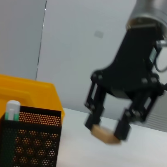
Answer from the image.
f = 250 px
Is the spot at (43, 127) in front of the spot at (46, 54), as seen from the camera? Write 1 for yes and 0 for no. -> 1
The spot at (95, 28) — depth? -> 33.5 in.
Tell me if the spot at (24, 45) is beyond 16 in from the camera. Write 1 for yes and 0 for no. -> 1
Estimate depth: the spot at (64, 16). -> 34.0 in.
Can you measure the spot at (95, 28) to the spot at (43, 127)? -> 24.5 in.
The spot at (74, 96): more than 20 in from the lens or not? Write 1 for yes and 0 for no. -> 1
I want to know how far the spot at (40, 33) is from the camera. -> 34.2 in.
